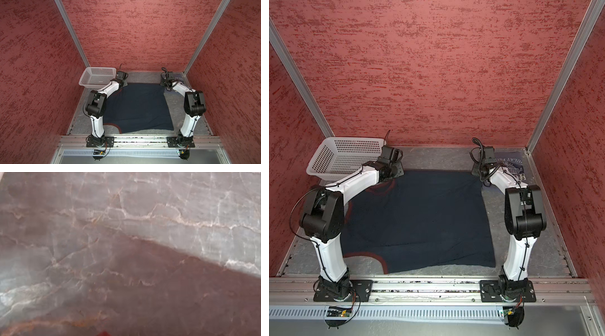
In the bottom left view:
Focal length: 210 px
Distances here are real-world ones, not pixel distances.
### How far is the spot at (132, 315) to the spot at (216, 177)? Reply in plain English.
It's about 172 millimeters.

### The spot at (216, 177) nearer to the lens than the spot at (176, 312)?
Nope.

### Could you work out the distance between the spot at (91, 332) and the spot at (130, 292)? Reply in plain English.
~47 millimeters

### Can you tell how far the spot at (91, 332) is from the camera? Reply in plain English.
I'd estimate 189 millimeters.

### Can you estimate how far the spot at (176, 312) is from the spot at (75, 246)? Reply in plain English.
They're about 113 millimeters apart.

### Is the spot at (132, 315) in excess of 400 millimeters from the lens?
Nope.

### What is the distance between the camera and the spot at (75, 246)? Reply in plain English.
200 millimeters from the camera.

